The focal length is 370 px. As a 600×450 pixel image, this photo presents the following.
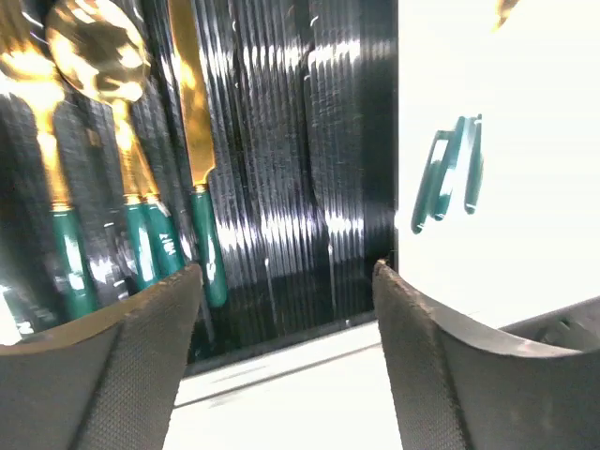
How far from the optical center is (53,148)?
0.20 meters

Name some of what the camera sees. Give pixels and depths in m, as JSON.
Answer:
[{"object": "spoon", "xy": [98, 47], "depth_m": 0.170}, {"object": "knife", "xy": [192, 112], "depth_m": 0.213}]

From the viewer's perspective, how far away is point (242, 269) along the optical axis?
0.851 ft

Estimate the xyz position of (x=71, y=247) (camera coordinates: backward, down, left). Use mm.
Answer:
(-212, 11, 133)

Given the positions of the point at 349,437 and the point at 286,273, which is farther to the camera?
the point at 349,437

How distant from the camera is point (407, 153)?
10.89 inches

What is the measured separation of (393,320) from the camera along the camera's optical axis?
116 mm

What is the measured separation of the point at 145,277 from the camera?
0.23m

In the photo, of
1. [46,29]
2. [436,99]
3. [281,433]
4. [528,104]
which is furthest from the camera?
[281,433]

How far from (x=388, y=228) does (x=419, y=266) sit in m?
0.06

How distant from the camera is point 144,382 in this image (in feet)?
0.32

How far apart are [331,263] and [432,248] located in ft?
0.32

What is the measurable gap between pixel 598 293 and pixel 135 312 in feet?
1.67

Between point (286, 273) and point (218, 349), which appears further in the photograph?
point (286, 273)

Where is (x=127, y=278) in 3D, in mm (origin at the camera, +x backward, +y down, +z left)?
(-233, 32, 110)

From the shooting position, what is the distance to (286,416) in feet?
1.07

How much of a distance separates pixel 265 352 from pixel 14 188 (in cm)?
17.4

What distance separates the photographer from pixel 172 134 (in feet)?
0.70
